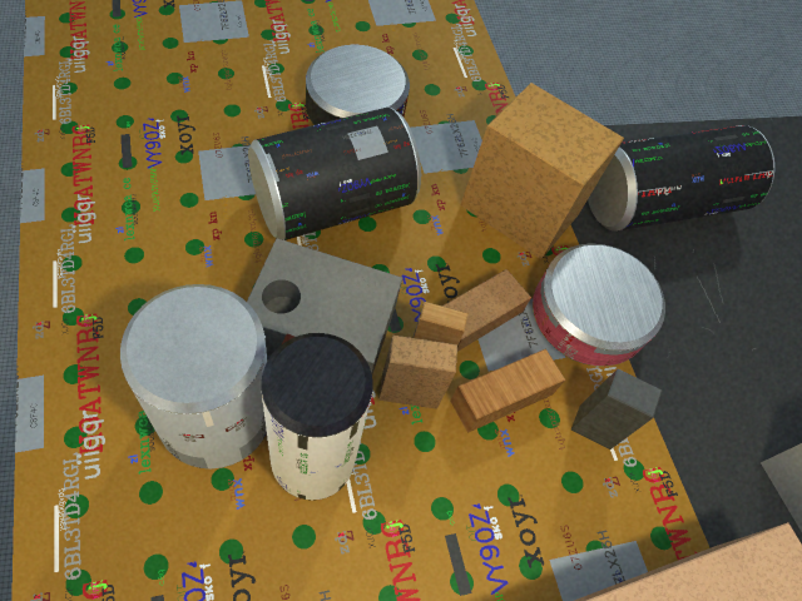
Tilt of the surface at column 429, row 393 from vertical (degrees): 0
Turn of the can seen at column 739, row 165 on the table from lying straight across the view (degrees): 15
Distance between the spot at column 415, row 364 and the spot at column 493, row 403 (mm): 66
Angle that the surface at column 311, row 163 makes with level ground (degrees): 20
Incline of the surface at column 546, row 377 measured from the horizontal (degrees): 0
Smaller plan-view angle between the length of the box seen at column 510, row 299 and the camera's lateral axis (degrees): 35
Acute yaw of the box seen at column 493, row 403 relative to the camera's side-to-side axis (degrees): 27
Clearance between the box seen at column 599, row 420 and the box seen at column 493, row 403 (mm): 19
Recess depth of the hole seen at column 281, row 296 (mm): 23
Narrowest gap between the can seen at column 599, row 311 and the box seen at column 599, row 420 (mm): 30
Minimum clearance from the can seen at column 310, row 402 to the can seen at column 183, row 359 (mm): 7
